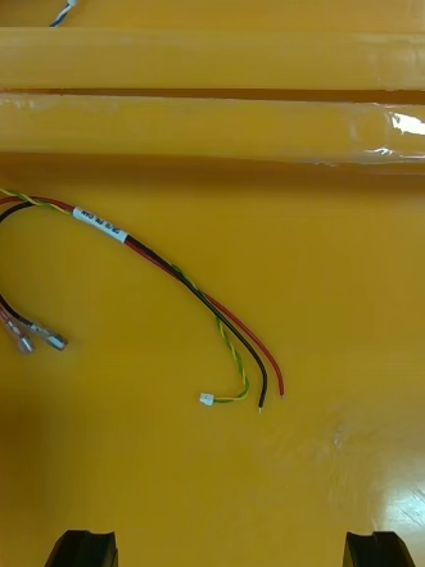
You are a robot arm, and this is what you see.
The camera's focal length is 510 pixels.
From where this photo was taken, how far away is point (168,267)? Report lengths in inches. Return JSON. -> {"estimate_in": 8.5}
How far back from the lens is point (53,144)? Report lengths in inches. Return JSON. -> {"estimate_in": 5.6}
Distance from camera: which is greater, point (236,75) or point (184,325)? Return JSON. -> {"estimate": "point (184,325)"}
Estimate the distance that separates point (171,140) and point (123,207). Report lengths in inches. Return JSON. -> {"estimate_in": 2.9}
Is point (123,207) nearer to the camera than point (171,140), or the other way round? Return JSON. -> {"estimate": "point (171,140)"}
